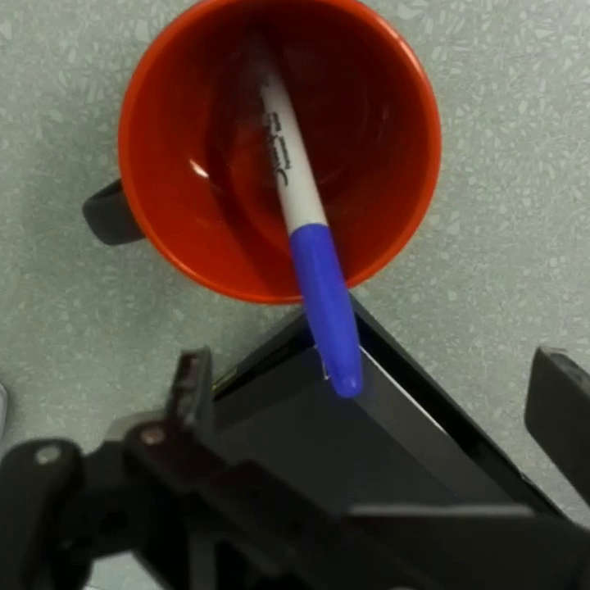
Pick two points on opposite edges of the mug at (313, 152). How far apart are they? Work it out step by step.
Real size ≈ 8.8 cm
Endpoints: (118, 152), (441, 152)
Apparent size = 441 − 118 = 323 px
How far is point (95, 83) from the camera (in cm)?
24.5
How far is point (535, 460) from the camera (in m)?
0.305
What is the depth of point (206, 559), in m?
0.097
